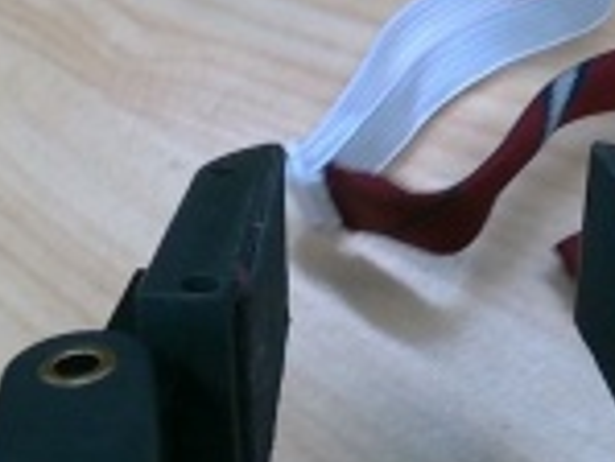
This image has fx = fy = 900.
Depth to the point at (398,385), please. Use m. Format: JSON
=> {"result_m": 0.136}
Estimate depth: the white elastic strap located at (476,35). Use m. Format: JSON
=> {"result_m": 0.163}
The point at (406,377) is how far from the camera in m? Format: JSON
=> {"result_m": 0.136}
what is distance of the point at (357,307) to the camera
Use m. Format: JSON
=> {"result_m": 0.143}
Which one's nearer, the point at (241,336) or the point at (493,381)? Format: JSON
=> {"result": "point at (241,336)"}
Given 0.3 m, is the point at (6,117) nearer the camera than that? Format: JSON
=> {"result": true}
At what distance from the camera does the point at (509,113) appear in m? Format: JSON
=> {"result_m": 0.160}
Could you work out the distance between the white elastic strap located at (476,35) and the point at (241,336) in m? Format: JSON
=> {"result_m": 0.107}
